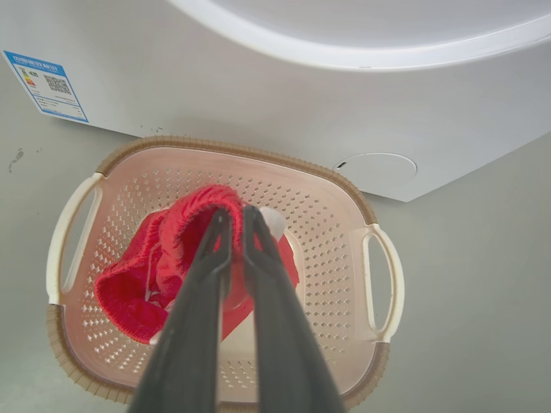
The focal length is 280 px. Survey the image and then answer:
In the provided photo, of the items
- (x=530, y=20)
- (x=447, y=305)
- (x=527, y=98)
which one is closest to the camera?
(x=530, y=20)

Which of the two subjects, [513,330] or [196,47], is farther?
[513,330]

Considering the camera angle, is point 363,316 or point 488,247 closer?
point 363,316

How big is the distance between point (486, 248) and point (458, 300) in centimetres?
13.3

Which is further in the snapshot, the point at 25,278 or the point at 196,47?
the point at 25,278

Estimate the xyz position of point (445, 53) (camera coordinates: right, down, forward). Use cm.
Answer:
(15.0, -13.6, 25.9)

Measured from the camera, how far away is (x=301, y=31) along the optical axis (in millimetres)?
258

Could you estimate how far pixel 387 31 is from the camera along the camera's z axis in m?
0.254

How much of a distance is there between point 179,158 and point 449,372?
0.506 meters

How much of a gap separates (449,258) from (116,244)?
1.791 ft

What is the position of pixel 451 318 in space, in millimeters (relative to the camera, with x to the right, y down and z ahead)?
(286, 184, 492)

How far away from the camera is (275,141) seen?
0.387m

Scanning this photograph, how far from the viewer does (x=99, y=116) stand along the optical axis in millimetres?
371

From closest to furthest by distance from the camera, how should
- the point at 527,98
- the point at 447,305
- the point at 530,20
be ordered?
the point at 530,20 < the point at 527,98 < the point at 447,305

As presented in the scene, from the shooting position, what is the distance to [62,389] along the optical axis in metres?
0.305

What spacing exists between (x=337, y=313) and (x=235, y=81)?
0.943 feet

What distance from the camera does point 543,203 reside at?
665 mm

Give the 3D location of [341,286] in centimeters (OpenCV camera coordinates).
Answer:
(7.8, 9.6, 35.2)

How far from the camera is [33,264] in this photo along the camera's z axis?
33.7cm

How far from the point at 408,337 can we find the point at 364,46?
1.367 feet

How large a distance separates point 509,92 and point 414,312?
1.112ft

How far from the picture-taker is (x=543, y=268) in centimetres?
59.1

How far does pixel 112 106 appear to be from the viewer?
34.9 cm
